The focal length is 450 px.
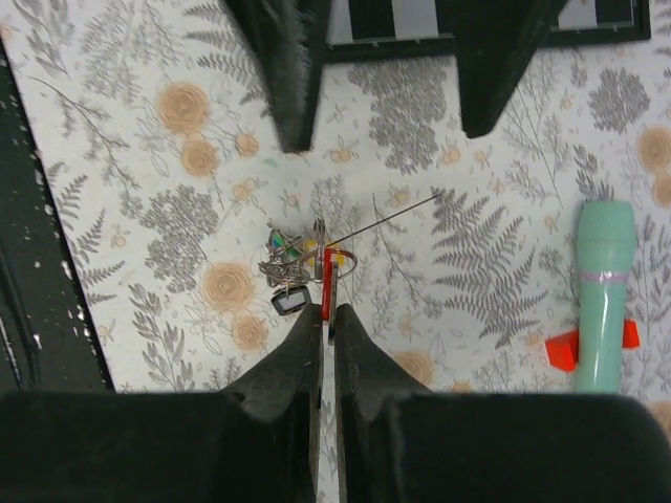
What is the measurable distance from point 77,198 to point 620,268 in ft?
1.458

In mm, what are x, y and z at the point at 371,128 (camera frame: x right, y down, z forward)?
(30, -104, 383)

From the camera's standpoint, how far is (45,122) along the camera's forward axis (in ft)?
1.127

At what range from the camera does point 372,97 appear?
383 millimetres

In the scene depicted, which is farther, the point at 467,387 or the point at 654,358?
the point at 654,358

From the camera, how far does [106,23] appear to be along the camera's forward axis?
1.140 feet

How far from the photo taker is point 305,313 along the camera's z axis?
130 mm

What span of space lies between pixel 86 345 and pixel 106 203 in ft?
0.371

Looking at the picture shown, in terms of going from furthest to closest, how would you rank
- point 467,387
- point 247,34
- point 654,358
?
point 654,358
point 467,387
point 247,34

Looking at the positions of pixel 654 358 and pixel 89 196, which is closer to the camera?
pixel 89 196

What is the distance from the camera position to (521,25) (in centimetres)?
15.4

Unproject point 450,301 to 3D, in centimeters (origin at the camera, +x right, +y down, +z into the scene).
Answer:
(10.1, 4.4, 40.1)

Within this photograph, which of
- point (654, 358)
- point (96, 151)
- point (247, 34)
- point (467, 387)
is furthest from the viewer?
point (654, 358)

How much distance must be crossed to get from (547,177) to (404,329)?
0.189m

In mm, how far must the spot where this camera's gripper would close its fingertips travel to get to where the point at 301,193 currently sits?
239

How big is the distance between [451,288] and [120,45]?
336 mm

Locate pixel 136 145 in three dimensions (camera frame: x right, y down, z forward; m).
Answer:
(-0.157, -0.084, 0.355)

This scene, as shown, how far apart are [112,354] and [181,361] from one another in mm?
54

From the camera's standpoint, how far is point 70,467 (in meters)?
0.030

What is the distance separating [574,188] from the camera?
0.415 metres

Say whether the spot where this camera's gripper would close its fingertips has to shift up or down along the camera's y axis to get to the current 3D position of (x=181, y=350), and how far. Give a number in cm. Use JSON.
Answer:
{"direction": "down", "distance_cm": 6.1}

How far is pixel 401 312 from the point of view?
0.394 meters

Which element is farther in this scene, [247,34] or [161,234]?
[161,234]

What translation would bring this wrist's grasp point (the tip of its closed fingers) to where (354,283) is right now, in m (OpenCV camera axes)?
(0.019, 0.007, 0.238)

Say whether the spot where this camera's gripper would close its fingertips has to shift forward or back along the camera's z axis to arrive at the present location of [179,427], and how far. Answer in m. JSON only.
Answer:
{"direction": "back", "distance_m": 0.117}

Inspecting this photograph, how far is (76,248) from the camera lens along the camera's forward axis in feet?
1.152

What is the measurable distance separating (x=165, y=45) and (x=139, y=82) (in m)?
0.035
